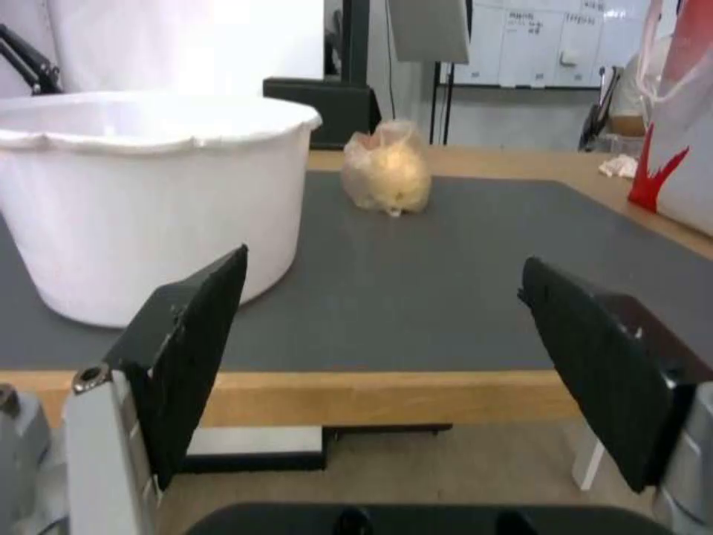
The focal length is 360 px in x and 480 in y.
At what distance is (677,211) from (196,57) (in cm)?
85.7

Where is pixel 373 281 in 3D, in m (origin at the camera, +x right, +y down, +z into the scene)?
(0.013, 0.007, 0.285)

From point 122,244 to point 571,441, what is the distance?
1440mm

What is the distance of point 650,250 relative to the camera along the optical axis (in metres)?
0.348

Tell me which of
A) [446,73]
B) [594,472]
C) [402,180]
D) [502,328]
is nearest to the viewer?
[502,328]

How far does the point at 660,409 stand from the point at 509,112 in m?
3.468

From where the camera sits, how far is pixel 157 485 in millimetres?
83

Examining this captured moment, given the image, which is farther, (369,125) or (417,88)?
(417,88)

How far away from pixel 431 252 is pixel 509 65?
2990 millimetres

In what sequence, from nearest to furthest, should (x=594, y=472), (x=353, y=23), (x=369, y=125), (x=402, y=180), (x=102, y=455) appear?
(x=102, y=455) → (x=402, y=180) → (x=369, y=125) → (x=353, y=23) → (x=594, y=472)

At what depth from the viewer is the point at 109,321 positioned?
214 mm

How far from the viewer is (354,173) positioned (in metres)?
0.401

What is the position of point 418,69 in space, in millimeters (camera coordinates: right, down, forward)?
(500, -1215, 2904)

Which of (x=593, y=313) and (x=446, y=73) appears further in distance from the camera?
(x=446, y=73)

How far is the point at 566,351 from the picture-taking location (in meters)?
0.106

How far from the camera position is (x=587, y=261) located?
32.2 cm

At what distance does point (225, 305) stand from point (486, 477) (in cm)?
120.7

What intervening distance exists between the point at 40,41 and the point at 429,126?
107.49 inches

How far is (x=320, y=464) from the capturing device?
1.125 metres

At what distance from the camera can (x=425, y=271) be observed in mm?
299

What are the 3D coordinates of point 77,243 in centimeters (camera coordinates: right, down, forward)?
(-15.1, -1.1, 19.2)

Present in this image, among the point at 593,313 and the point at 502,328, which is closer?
the point at 593,313

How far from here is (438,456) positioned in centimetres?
118.3
